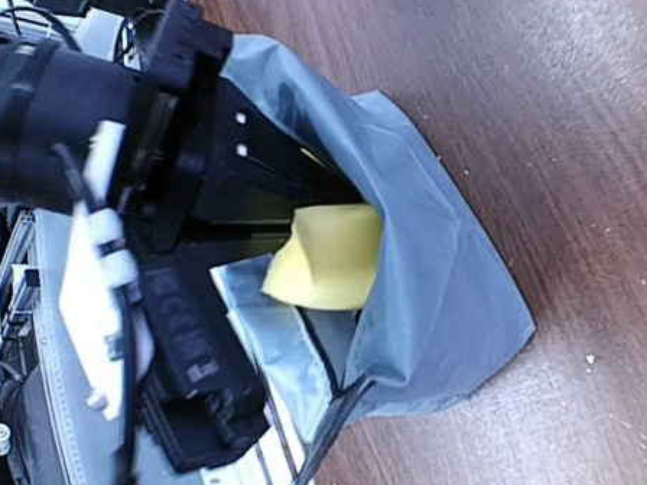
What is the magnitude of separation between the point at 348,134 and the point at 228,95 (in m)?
0.048

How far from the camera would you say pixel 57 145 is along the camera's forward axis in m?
0.133

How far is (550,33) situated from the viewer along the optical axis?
200 millimetres

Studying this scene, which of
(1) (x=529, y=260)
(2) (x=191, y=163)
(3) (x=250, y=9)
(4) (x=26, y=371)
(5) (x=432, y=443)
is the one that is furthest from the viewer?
(4) (x=26, y=371)

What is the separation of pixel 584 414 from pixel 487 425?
0.048 meters

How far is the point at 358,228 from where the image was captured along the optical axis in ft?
0.555

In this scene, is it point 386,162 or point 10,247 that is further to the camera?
point 10,247

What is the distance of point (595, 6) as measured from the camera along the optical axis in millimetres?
184

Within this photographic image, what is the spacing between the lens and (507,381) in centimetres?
20.7

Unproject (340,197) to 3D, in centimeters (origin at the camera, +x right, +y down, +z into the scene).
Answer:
(0.7, -1.8, 19.5)

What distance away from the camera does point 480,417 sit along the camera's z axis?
0.214 meters

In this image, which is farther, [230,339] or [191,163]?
[191,163]

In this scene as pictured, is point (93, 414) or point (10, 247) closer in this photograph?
point (93, 414)

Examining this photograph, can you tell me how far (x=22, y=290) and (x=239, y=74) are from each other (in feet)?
2.313

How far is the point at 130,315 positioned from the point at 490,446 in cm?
18.3

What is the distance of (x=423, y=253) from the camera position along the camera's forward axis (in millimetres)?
152

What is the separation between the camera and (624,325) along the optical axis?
0.566 ft

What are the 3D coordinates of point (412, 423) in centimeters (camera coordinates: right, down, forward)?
(4.5, 9.4, 24.0)

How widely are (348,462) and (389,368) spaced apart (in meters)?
0.154

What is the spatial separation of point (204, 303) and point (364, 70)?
0.206 meters

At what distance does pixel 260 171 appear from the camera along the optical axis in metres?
0.160

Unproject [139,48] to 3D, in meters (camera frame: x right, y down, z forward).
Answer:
(-0.201, -0.211, 0.480)

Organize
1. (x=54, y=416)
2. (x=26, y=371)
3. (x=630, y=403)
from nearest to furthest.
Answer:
(x=630, y=403) < (x=54, y=416) < (x=26, y=371)
